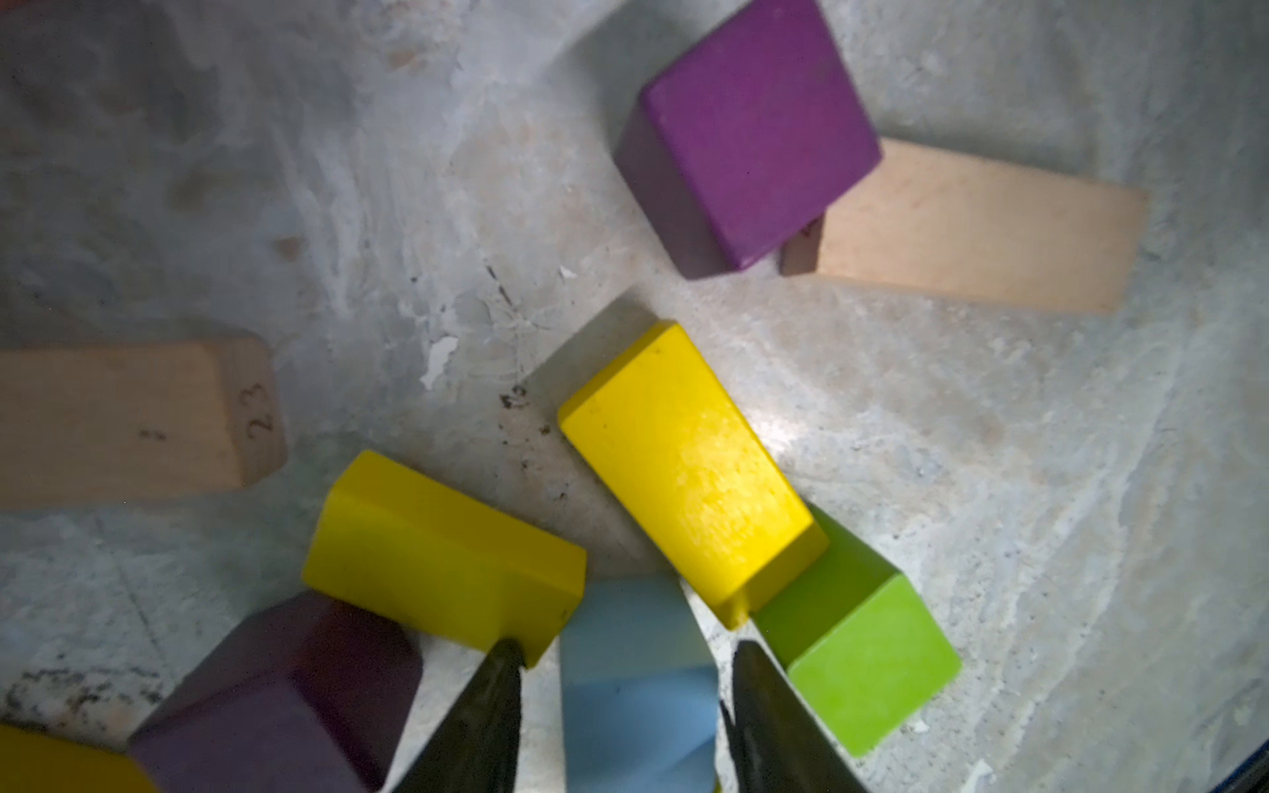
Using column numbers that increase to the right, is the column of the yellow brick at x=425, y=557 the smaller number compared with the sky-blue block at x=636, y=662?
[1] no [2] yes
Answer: 2
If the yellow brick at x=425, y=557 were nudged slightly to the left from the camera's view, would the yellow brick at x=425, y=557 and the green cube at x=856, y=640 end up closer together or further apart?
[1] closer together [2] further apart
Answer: 2
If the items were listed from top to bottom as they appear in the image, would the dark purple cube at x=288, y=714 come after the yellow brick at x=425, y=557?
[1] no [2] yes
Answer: 2
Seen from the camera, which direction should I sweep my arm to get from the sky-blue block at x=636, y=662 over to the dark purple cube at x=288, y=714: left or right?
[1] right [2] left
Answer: 2
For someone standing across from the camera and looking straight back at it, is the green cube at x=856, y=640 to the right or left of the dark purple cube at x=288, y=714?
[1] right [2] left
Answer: 2
